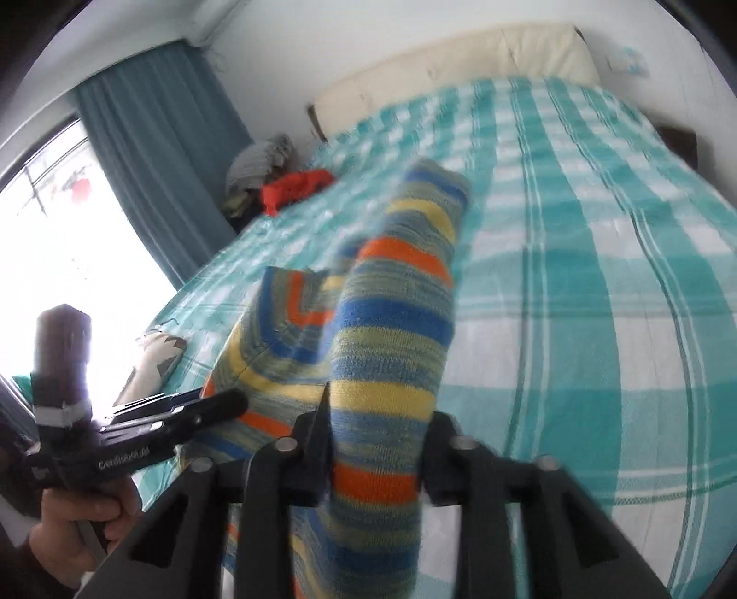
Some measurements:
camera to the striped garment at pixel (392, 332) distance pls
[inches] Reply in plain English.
The camera is 3.4 inches from the striped garment at pixel (392, 332).
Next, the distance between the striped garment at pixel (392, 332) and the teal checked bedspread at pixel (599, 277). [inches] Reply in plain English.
Looks like 11.0 inches.
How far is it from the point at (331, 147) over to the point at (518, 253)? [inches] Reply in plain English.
That's roughly 60.9 inches.
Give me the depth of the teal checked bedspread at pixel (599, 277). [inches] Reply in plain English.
Its depth is about 9.0 inches.
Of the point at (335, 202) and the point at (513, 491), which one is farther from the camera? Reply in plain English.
The more distant is the point at (335, 202).
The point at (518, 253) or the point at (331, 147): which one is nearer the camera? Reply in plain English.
The point at (518, 253), it seems.
